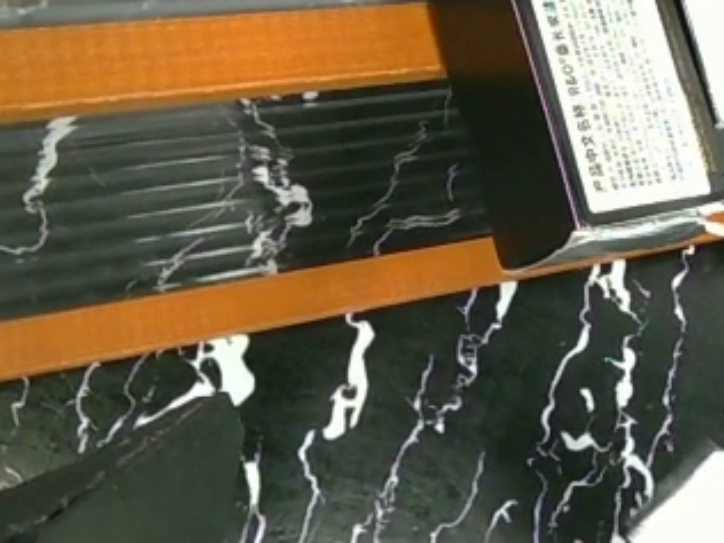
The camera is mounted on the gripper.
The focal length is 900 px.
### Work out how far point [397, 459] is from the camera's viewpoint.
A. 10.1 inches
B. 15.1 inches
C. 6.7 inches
B

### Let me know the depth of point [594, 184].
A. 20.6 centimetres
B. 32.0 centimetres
A

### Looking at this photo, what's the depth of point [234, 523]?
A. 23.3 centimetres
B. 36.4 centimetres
B

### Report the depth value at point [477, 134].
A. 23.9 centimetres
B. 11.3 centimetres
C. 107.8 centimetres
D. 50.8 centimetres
A

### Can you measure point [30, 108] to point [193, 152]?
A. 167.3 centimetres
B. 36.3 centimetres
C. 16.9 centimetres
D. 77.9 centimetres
C

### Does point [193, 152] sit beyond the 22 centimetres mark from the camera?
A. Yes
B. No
A

